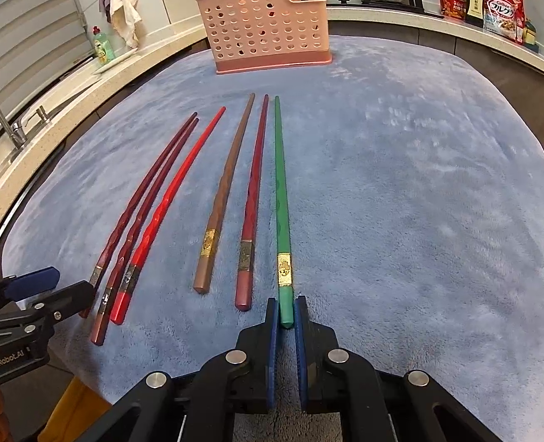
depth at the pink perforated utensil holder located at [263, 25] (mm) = 292
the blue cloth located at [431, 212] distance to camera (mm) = 141
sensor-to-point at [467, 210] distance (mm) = 137
